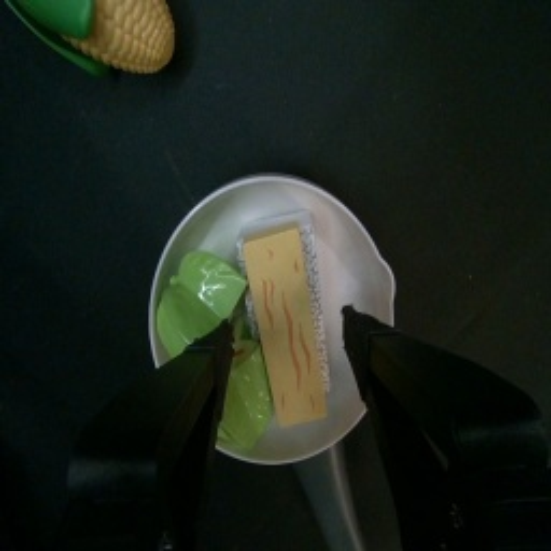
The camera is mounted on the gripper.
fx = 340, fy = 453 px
<question>So how far away from us is the surface at (487, 455) in this picture?</question>
<answer>Around 2.8 in.</answer>
<question>What's the depth to the surface at (76, 502)?</question>
<answer>Approximately 2.7 in.</answer>
<question>Let me know the depth of the surface at (87, 459).</question>
<answer>The surface at (87, 459) sits about 2.7 in away.</answer>
<question>Camera-to-surface at (147, 509) range?</question>
<answer>It's about 2.7 in away.</answer>
<question>How far apart are the surface at (147, 509) and the surface at (117, 453) in real space, point to point?</question>
<answer>0.4 in or so.</answer>
<question>Distance of the surface at (76, 496) from the lens?</question>
<answer>Approximately 2.7 in.</answer>
<question>How far from the camera would you say the surface at (145, 478) is?</question>
<answer>The surface at (145, 478) sits about 2.7 in away.</answer>
